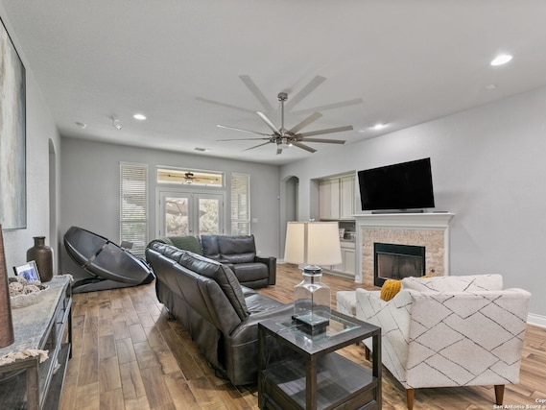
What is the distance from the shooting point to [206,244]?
565 cm

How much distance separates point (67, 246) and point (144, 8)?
169 inches

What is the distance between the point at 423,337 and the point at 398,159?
381cm

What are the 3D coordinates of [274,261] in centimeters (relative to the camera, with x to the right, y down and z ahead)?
(3, 107, 529)

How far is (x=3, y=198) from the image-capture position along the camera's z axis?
1825 millimetres

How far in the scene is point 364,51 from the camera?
2.58 m

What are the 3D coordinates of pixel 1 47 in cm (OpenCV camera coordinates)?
(-186, -108, 188)

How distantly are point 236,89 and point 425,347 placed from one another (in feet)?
10.0

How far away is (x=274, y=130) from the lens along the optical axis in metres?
3.31

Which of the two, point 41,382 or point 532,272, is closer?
point 41,382

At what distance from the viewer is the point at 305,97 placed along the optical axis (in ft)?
11.4

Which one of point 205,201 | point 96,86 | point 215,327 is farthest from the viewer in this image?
point 205,201

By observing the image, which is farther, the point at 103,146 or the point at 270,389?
the point at 103,146

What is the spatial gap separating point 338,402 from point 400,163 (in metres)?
3.99

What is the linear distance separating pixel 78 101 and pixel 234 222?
175 inches

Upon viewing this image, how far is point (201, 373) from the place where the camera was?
2.33 meters

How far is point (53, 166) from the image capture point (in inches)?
178

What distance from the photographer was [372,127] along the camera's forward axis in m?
4.77

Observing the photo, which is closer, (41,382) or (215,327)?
(41,382)

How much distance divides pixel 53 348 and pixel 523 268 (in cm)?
476

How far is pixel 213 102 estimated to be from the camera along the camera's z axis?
367 centimetres

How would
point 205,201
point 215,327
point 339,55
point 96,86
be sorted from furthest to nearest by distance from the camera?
1. point 205,201
2. point 96,86
3. point 339,55
4. point 215,327

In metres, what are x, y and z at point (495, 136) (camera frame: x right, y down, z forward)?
(2.96, -0.91, 3.77)
